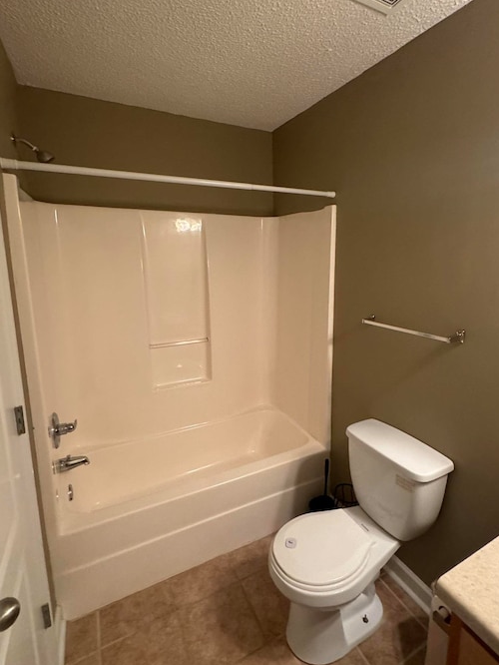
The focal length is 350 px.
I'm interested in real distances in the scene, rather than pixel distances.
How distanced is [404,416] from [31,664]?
1.51 m

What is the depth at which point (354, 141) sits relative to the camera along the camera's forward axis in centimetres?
163

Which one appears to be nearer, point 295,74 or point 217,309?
point 295,74

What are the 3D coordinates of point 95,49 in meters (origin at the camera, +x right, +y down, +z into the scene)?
(-0.63, -1.17, 1.40)

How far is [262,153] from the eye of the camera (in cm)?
235

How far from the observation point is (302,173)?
2068 millimetres

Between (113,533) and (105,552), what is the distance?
0.09 meters

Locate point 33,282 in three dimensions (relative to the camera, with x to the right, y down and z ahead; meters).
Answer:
(-1.00, -0.24, 1.66)

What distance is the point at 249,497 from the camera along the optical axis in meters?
1.92

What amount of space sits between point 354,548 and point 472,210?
136cm

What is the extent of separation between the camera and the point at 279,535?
147cm

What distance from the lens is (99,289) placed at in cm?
209

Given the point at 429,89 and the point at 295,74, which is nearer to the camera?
the point at 429,89

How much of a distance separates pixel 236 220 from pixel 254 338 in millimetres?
856

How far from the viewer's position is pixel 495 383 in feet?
3.78

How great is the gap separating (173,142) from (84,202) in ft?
2.12

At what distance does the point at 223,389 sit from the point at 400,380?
1338 millimetres

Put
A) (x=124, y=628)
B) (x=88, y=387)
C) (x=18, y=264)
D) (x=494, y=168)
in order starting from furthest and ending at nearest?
(x=88, y=387), (x=124, y=628), (x=18, y=264), (x=494, y=168)

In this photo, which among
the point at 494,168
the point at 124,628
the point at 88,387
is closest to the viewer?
the point at 494,168

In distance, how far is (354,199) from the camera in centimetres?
168

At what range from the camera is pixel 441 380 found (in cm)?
134

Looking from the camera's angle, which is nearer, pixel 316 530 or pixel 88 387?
pixel 316 530

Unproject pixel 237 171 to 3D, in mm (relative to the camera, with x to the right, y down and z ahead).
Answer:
(-78, -1107, 2302)
